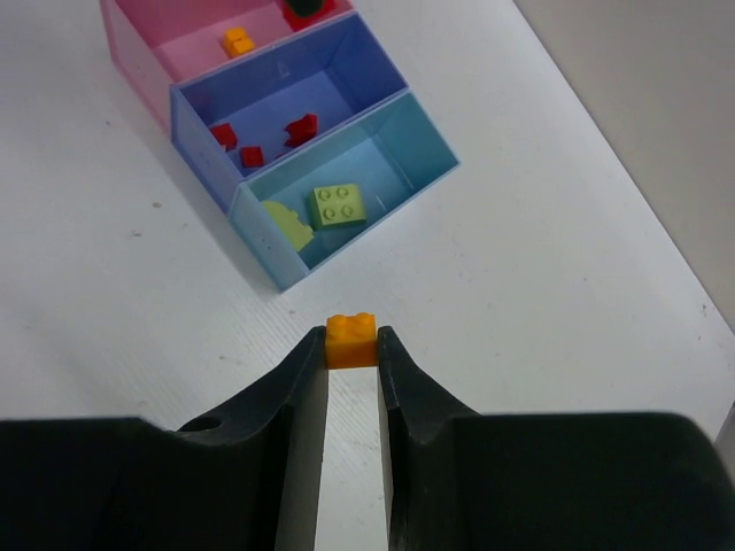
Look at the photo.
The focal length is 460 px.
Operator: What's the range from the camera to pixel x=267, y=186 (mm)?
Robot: 332 millimeters
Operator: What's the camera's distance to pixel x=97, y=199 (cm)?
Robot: 32 centimeters
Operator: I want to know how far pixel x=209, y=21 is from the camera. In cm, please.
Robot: 37 centimeters
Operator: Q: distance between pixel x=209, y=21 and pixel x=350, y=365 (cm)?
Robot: 36 centimeters
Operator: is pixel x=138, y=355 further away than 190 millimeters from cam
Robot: yes
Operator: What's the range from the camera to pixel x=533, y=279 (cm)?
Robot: 47 centimeters
